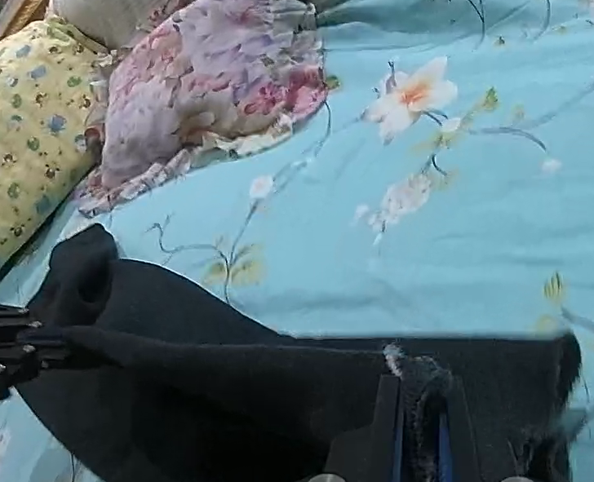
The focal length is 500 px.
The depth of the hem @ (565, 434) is 158 mm.
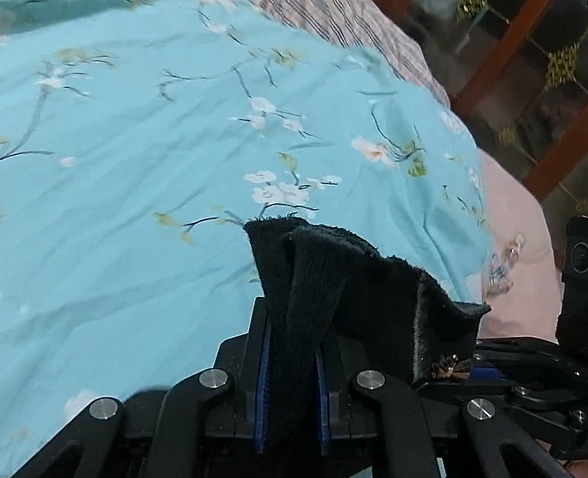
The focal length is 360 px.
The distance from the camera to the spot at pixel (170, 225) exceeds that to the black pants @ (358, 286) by 151 mm.
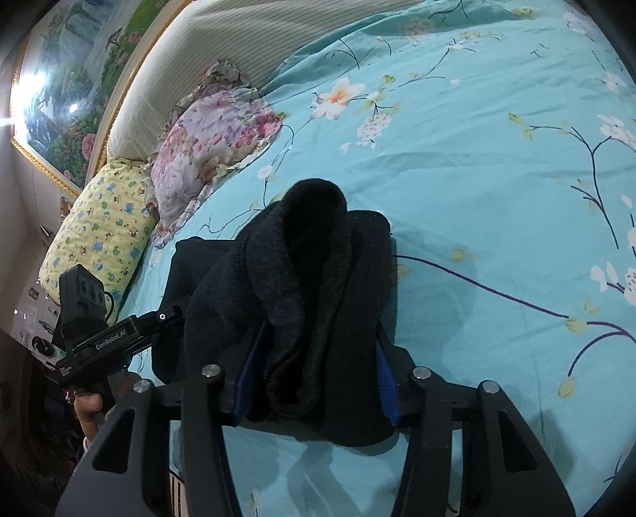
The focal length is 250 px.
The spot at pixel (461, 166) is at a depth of 135 mm.
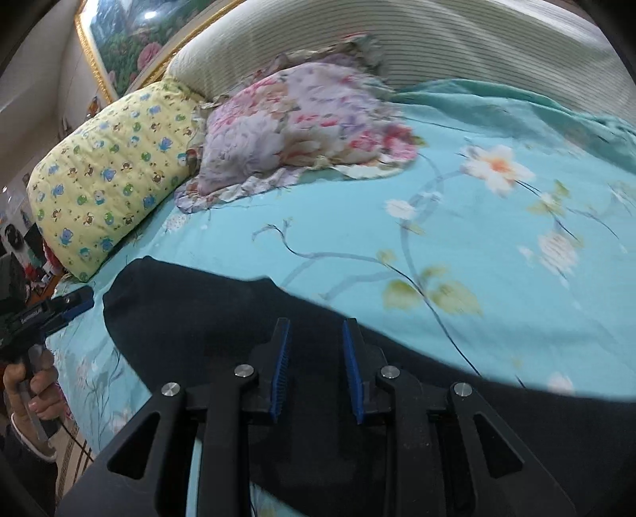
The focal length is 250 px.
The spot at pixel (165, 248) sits 378 mm from the camera.
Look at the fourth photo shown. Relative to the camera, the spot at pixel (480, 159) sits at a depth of 267 mm.
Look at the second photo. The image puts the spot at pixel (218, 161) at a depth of 304 mm.
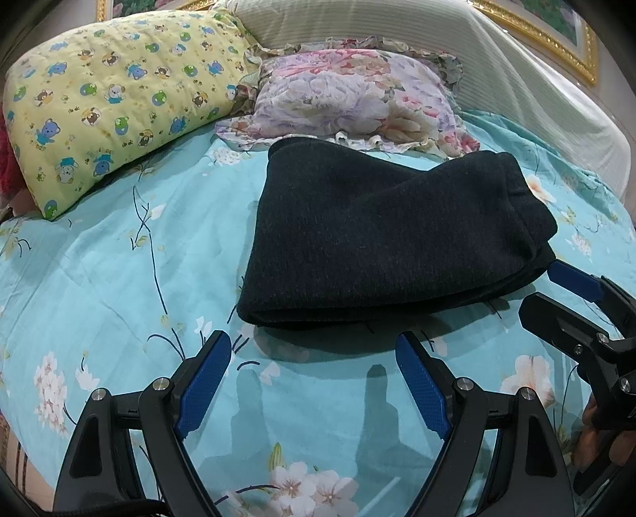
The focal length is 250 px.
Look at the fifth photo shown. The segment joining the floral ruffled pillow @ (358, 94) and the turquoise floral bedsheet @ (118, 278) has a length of 406 mm.
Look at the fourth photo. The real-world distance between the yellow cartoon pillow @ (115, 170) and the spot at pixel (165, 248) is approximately 247 mm.
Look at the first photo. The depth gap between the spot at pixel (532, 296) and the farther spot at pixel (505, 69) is 173 mm.
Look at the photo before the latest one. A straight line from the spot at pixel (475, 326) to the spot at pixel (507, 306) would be 34 mm long.
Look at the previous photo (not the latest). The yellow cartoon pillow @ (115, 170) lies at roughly 375 mm from the camera.
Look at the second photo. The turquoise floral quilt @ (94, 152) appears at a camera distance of 255 mm.
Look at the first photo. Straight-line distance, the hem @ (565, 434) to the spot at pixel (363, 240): 204 mm.
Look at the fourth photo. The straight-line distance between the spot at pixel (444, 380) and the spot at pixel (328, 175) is 305 mm.
